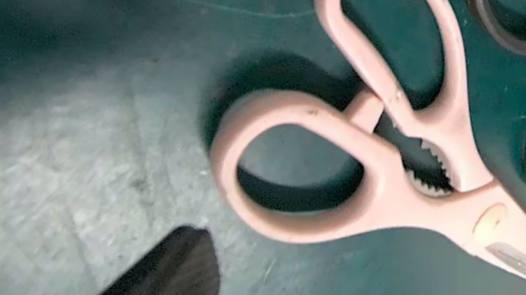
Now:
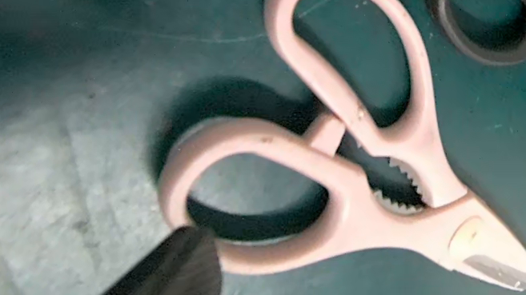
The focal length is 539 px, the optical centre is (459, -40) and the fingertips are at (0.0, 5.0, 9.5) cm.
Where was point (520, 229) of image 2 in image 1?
out of view
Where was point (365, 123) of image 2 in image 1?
[401, 104]
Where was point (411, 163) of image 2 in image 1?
[442, 146]
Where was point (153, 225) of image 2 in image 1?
[203, 189]
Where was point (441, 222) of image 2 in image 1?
[467, 207]
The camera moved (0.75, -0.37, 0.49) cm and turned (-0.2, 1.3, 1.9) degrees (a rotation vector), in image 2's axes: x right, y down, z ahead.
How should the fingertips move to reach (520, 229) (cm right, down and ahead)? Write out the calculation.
In image 1: out of view, so can't triangulate
Estimated depth ≈ 23.7 cm
Right of the camera ≈ 2.7 cm
Down from the camera ≈ 11.1 cm
From the fingertips = (right, down, depth) - fingertips = (2.7, 11.1, 23.7) - (0.0, 5.0, 9.5) = (2.7, 6.1, 14.2) cm
Between the fingers? no
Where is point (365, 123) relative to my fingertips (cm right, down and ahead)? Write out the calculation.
In image 1: (401, 104)
Lens distortion: small
Corrected for the turn = (401, 104) rotated by (0.2, -1.3, -1.9) degrees = (393, 104)
Shift in x = 393 - 365 = 28 px
Pixels from centre = 393 - 459 = -66 px
Depth = (focal length · move right - pixels from centre · move ahead) / shift = (539 · 0.75 - (-66) · 0.49) / 28 = (404.25 - (-32.34)) / 28 = 436.59 / 28 = 15.6 cm
Right of the camera ≈ -2.7 cm
Down from the camera ≈ 4.4 cm
From the fingertips = (right, down, depth) - fingertips = (-2.7, 4.4, 15.6) - (0.0, 5.0, 9.5) = (-2.7, -0.6, 6.1) cm
Between the fingers? no
